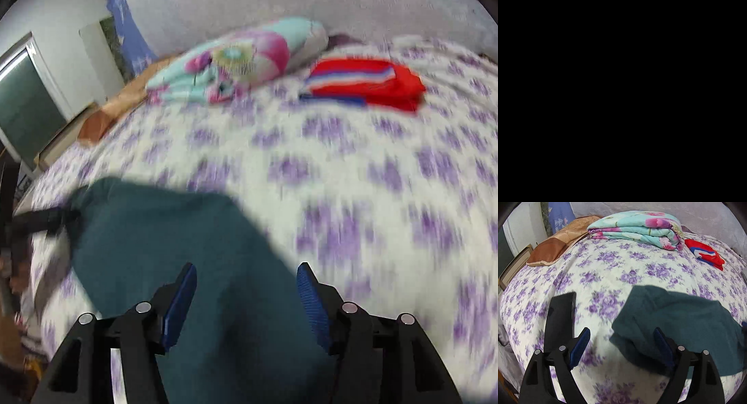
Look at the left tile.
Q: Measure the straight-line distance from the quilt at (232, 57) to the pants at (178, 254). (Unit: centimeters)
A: 32 centimeters
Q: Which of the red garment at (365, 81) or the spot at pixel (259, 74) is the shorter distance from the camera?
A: The red garment at (365, 81)
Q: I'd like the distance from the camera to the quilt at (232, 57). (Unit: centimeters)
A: 30 centimeters
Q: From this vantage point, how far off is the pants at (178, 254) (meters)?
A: 0.16 meters
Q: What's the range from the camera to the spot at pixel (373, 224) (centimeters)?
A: 13 centimeters
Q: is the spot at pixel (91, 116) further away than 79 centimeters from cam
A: No
